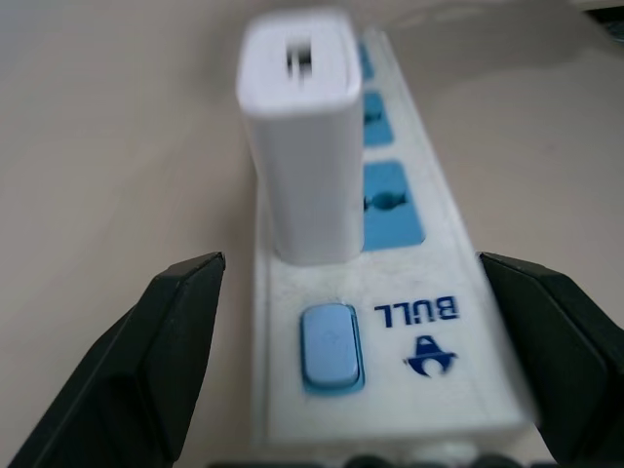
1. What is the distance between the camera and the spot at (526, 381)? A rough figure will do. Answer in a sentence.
Measured from the camera, the spot at (526, 381) is 0.08 metres away.
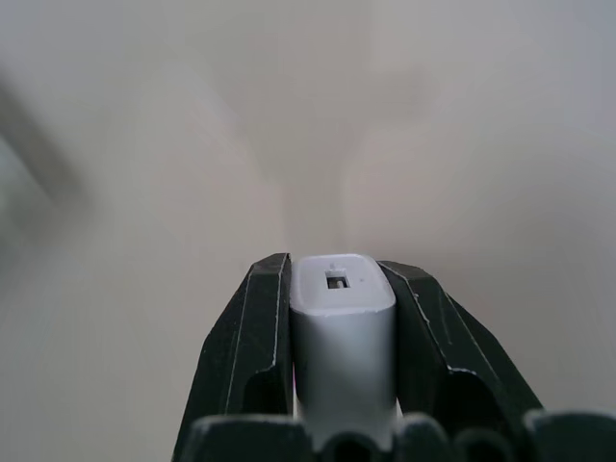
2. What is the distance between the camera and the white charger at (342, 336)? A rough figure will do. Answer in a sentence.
Measured from the camera, the white charger at (342, 336) is 0.07 metres away.
